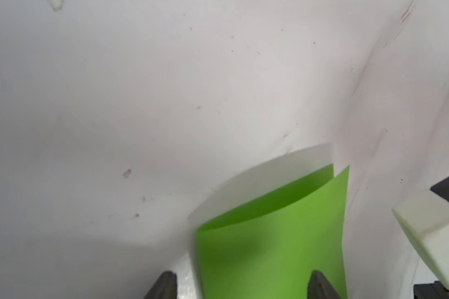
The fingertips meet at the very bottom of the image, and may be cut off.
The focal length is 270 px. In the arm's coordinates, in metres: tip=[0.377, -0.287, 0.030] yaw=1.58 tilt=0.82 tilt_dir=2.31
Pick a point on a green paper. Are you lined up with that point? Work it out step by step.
Green paper: at (264, 245)
Where the gripper would land if lowered vertically: (213, 273)
Gap right in the image: about 0.023 m
Gap up in the image: about 0.006 m
Image right, in the arm's axes = (cos(yaw), sin(yaw)) = (cos(1.58), sin(1.58)) = (-0.009, 1.000)
Image up, in the arm's axes = (-sin(yaw), cos(yaw)) = (-1.000, -0.009)
Move = gap right * image right + gap up * image up = 0.023 * (-0.009, 1.000) + 0.006 * (-1.000, -0.009) = (-0.006, 0.023) m
Goal = tip + move = (0.377, -0.287) + (-0.006, 0.023) = (0.371, -0.264) m
Length of the move = sqrt((-0.006)^2 + 0.023^2) = 0.024 m
Lined up (within 0.02 m)? 0.024 >= 0.02, so no
